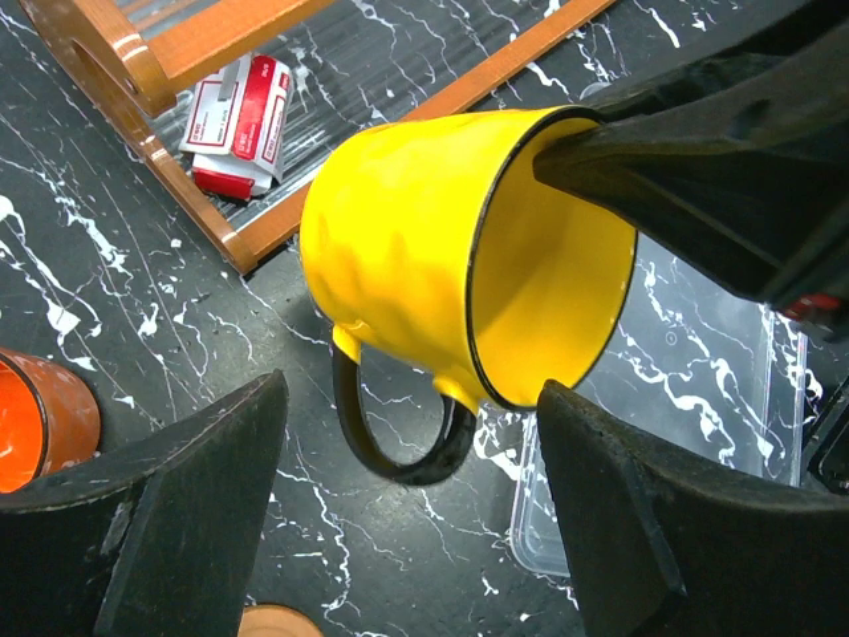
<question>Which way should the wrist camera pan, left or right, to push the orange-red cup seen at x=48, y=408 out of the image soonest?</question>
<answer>right</answer>
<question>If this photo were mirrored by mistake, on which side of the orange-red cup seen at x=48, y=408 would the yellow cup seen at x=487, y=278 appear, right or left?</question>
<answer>left</answer>
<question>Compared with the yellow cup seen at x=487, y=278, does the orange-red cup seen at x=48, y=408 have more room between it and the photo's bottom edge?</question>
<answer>no</answer>
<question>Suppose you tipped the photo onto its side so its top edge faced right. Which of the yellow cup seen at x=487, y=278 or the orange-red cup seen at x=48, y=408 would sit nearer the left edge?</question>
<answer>the orange-red cup</answer>
